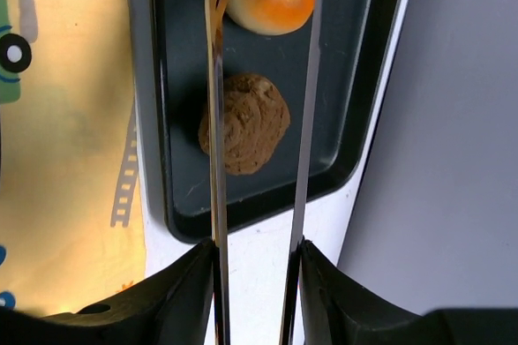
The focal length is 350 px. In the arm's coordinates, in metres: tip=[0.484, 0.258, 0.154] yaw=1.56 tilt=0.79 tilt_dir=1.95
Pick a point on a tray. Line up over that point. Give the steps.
Tray: at (357, 15)
Going straight down, the gripper lands at: (125, 145)
Error right in the image ≈ 0.237 m
Error up in the image ≈ 0.061 m
Image right, in the arm's axes = (cos(yaw), sin(yaw)) = (cos(1.56), sin(1.56)) = (0.011, 1.000)
Image up, in the arm's axes = (-sin(yaw), cos(yaw)) = (-1.000, 0.011)
Move = error right × image right + error up × image up = 0.237 × (0.011, 1.000) + 0.061 × (-1.000, 0.011) = (-0.058, 0.238) m
Target = tip + move = (0.484, 0.258) + (-0.058, 0.238) = (0.426, 0.496) m
Length of the move = √((-0.058)² + 0.238²) = 0.245 m
Lined up already (within 0.02 m)? 0.245 ≥ 0.02, so no
